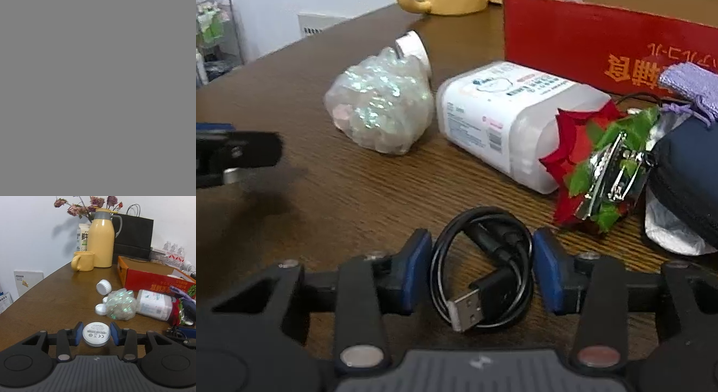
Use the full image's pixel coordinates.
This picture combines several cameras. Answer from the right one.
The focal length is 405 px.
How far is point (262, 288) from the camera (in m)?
0.08
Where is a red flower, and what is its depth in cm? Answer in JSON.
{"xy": [580, 163], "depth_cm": 16.6}
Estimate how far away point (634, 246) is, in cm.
17.4
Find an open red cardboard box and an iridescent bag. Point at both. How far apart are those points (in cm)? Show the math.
Open red cardboard box: at (644, 54), depth ≈ 27.7 cm
Iridescent bag: at (378, 104), depth ≈ 22.3 cm
Offset in the image plane ≈ 18.4 cm
Depth offset = 27.7 − 22.3 = 5.4 cm
Distance = √(offset in the image plane² + depth offset²) = √(18.4² + 5.4²) = 19.2 cm
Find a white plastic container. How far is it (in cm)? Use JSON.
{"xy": [509, 120], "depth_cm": 19.5}
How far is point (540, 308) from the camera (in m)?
0.14
